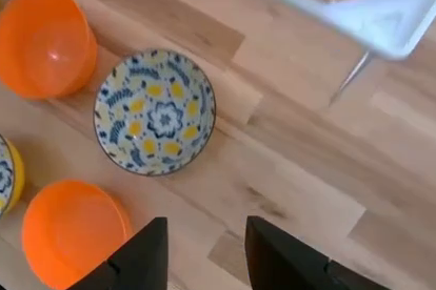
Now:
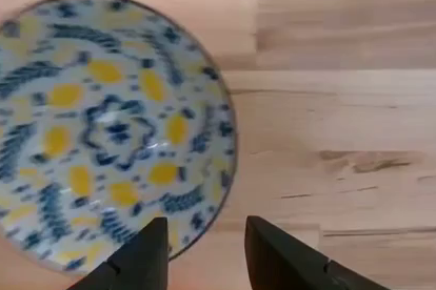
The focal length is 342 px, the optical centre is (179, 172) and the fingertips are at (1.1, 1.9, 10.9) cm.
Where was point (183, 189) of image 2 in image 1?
[175, 158]
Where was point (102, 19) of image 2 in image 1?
[188, 70]
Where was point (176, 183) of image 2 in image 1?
[174, 155]
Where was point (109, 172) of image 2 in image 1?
[149, 134]
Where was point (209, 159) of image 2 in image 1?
[194, 151]
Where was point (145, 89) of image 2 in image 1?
[188, 108]
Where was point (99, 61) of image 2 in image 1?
[177, 85]
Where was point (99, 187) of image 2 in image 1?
[141, 137]
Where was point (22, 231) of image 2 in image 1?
[100, 128]
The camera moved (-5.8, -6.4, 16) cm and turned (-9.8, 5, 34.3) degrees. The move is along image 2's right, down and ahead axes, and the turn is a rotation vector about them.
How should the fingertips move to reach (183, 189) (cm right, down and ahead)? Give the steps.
Match in image 1: (175, 158)
Lens distortion: small
With the camera's turn undone = (175, 158) rotated by (9.8, -5, -34.3) degrees = (122, 115)
Parallax in y = 115 - 189 = -74 px
Pixels from centre = 115 - 172 = -57 px
Depth = (focal length * move down - pixels from centre * move ahead) / parallax = (342 * (-6.4) - (-57) * 16) / (-74) = (-2188.8 - (-912)) / (-74) = -1276.8 / (-74) = 17.3 cm
Right of the camera = (x - centre x) * depth / focal length = (183 - 179) * 17.3 / 342 = 0.2 cm
Down from the camera = (y - centre y) * depth / focal length = (189 - 172) * 17.3 / 342 = 0.9 cm
Offset = (right, down, depth) - fingertips = (0.2, 0.9, 17.3) - (1.1, 1.9, 10.9) = (-0.9, -1.0, 6.4) cm
Would closing now pinch that exact spot? no
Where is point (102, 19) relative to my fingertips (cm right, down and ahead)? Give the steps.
Match in image 1: (188, 70)
Lens distortion: small
With the camera's turn undone = (188, 70) rotated by (9.8, -5, -34.3) degrees = (78, 28)
Parallax in x = 78 - 102 = -24 px
Pixels from centre = 78 - 179 = -101 px
Depth = (focal length * move right - pixels from centre * move ahead) / parallax = (342 * (-5.8) - (-101) * 16) / (-24) = (-1983.6 - (-1616)) / (-24) = -367.6 / (-24) = 15.3 cm
Right of the camera = (x - centre x) * depth / focal length = (102 - 179) * 15.3 / 342 = -3.4 cm
Down from the camera = (y - centre y) * depth / focal length = (19 - 172) * 15.3 / 342 = -6.8 cm
Offset = (right, down, depth) - fingertips = (-3.4, -6.8, 15.3) - (1.1, 1.9, 10.9) = (-4.5, -8.7, 4.4) cm
Would closing now pinch that exact spot? no
